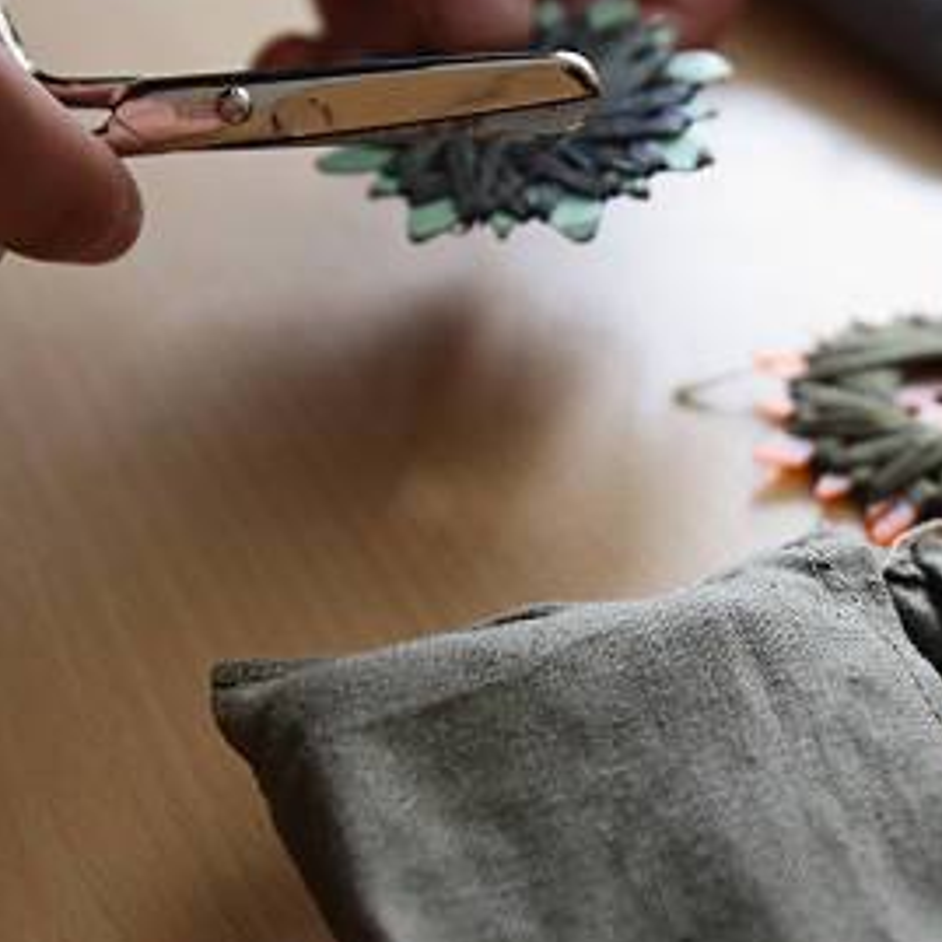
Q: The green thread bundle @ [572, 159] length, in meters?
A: about 0.05 meters
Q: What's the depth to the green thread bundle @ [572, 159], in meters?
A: about 0.38 meters
